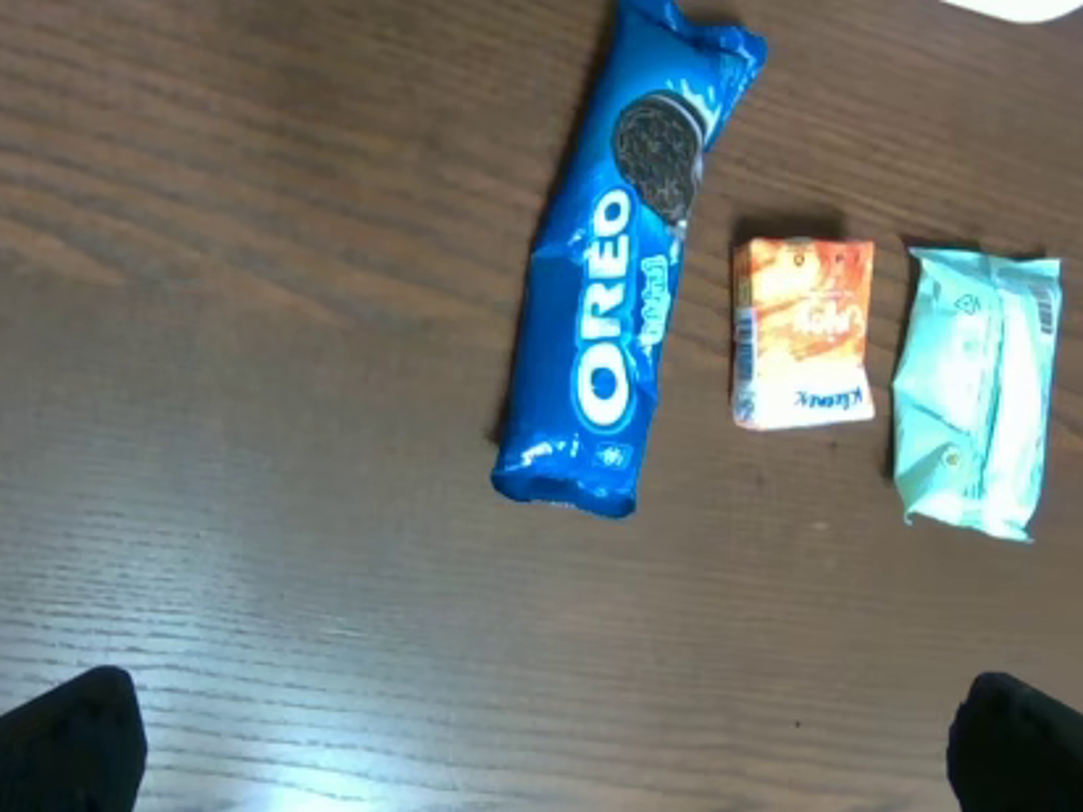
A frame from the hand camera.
Input: Jaw opening for the mint-green packet?
A. 1.7 centimeters B. 6.5 centimeters C. 0.8 centimeters D. 3.3 centimeters
Output: B. 6.5 centimeters
Input: the mint-green packet or the blue Oreo pack at (679, 74) nearer to camera
A. the mint-green packet B. the blue Oreo pack
Output: B. the blue Oreo pack
Input: Longest side of the mint-green packet — how long?
A. 22.4 centimeters B. 11.6 centimeters C. 43.4 centimeters D. 6.0 centimeters
Output: B. 11.6 centimeters
